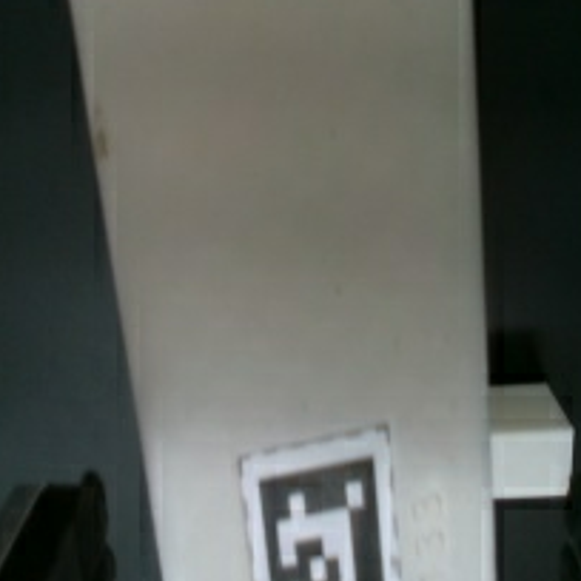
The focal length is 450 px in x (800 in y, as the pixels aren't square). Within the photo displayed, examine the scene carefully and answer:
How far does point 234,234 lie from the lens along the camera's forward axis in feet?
0.213

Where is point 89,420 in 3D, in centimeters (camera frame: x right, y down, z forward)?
(-10.6, 3.9, 24.3)

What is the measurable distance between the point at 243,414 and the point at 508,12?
196 millimetres

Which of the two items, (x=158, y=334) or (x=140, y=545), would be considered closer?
(x=158, y=334)

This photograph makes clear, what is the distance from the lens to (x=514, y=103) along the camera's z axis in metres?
0.216

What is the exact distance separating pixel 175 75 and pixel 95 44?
0.036 ft

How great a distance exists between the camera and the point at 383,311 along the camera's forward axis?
0.217 feet

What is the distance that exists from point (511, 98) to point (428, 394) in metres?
0.181

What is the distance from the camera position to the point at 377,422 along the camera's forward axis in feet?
0.227

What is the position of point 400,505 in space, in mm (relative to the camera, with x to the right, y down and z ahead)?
(17, 19, 71)

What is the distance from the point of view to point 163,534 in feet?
0.245

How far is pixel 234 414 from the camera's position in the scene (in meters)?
0.070

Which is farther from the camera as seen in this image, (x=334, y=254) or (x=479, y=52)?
(x=479, y=52)

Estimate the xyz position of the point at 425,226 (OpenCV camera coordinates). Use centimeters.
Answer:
(1.9, -0.5, 6.4)

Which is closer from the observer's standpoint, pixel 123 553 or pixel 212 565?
pixel 212 565

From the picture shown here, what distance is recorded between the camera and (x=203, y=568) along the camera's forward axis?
75 mm

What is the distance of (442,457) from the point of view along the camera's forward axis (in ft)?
0.227

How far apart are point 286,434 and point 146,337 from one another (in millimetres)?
23

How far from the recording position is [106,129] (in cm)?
6.4

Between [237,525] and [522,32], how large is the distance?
0.662 ft

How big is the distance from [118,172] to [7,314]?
0.212m
